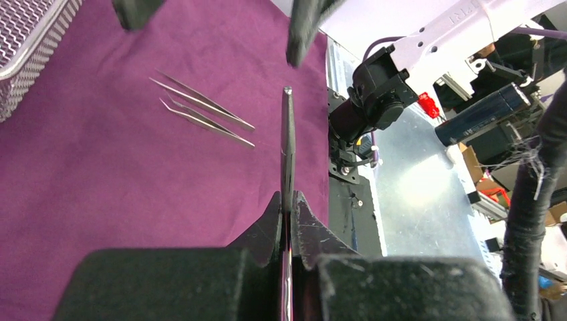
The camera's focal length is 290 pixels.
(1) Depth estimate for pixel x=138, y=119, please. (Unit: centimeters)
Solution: 28.4 cm
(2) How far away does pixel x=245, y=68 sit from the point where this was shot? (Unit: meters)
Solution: 0.430 m
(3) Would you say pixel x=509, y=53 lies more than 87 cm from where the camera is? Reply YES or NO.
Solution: YES
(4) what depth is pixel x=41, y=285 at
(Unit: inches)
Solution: 7.3 in
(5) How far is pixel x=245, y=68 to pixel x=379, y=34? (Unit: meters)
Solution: 0.421 m
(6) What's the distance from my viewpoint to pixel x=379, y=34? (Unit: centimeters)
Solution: 69.2 cm
